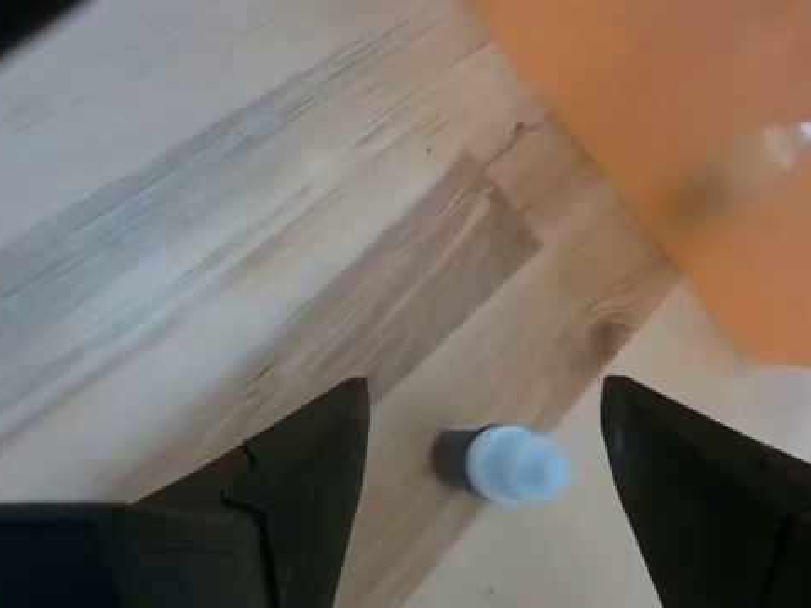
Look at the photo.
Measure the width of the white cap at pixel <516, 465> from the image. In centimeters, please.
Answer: 2.4 centimeters
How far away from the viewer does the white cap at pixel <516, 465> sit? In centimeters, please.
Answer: 12.0 centimeters
